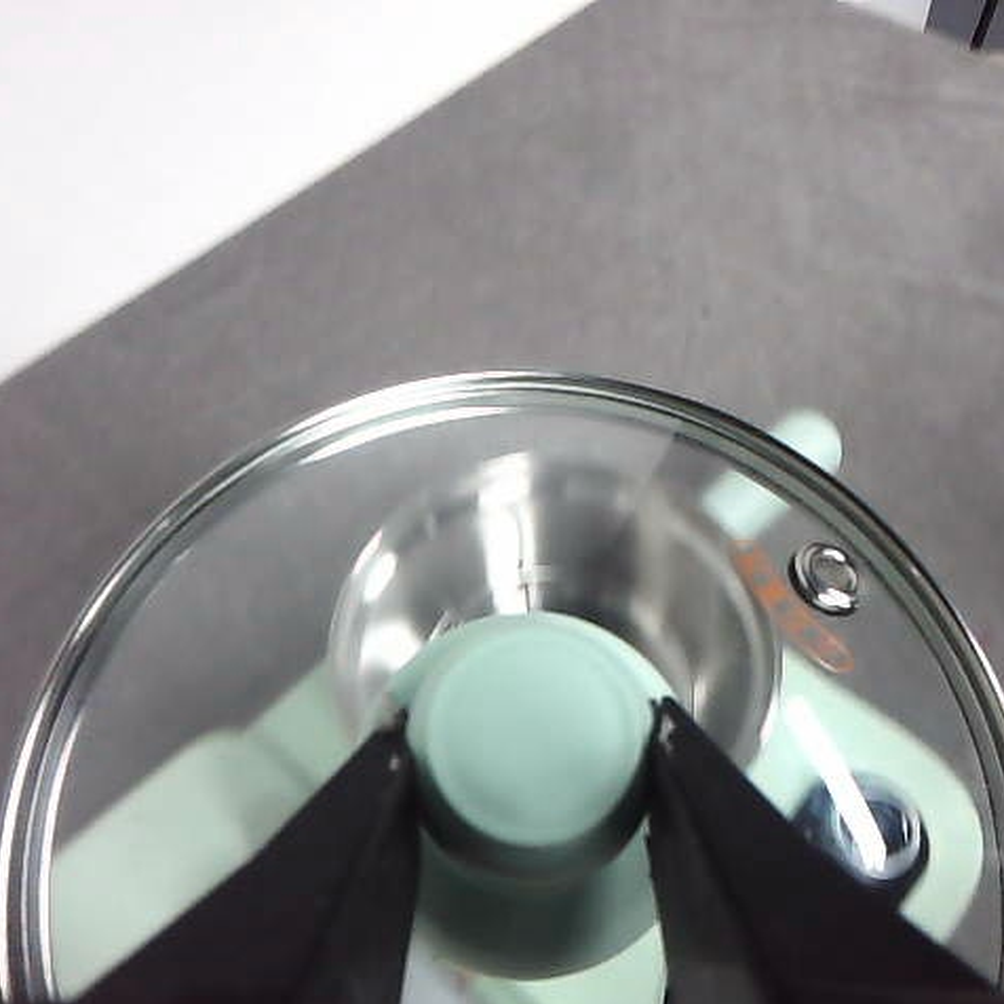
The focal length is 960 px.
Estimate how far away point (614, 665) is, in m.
0.112
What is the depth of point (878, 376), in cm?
58.1
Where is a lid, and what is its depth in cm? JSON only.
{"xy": [777, 638], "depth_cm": 17.4}
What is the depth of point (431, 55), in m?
0.716
